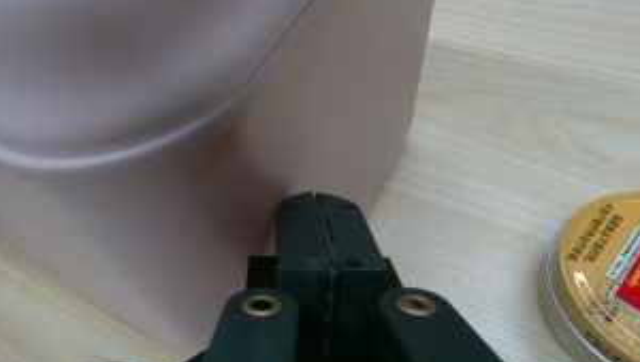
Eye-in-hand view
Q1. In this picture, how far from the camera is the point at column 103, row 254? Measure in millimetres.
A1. approximately 89 millimetres

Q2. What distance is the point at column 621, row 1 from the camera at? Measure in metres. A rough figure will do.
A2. approximately 0.29 metres

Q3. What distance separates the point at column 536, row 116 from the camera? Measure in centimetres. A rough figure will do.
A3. approximately 24 centimetres

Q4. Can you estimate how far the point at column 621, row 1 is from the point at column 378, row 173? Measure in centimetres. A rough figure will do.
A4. approximately 20 centimetres

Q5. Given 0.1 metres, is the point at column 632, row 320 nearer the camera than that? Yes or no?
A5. no

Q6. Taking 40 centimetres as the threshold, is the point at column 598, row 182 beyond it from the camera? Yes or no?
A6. no

